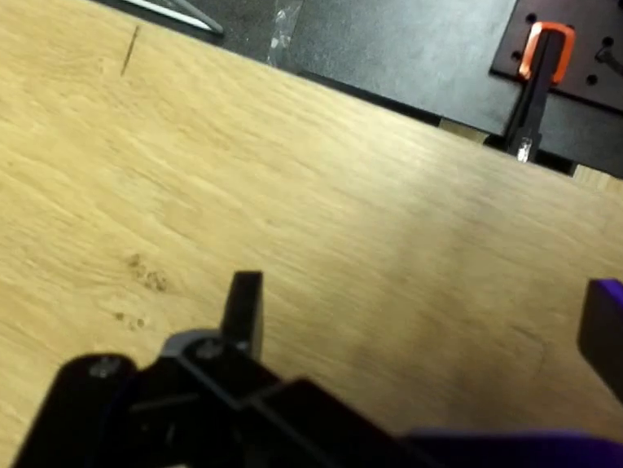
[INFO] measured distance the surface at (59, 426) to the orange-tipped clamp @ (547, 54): 0.393 m
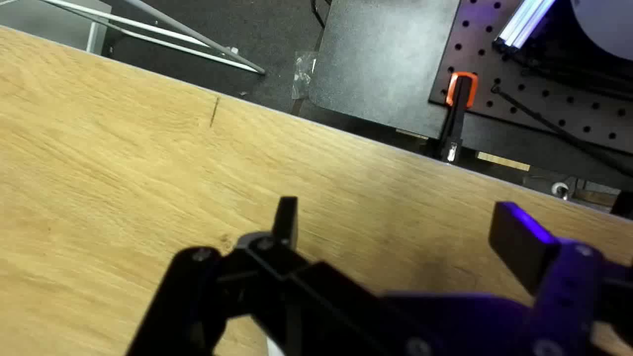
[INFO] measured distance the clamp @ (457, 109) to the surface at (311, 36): 0.930 m
